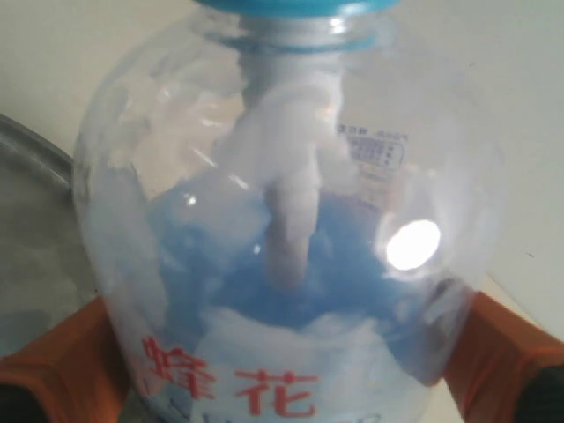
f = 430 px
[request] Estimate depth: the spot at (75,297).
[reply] 21.4 cm
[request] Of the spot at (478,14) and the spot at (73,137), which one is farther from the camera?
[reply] the spot at (478,14)
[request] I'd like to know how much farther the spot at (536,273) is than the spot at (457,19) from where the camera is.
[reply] 6.0 cm
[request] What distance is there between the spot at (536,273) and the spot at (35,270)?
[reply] 39.7 cm
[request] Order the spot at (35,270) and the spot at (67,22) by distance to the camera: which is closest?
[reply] the spot at (35,270)
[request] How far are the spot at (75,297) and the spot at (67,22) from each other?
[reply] 22.2 cm
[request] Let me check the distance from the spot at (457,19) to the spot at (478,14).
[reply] 1.5 cm
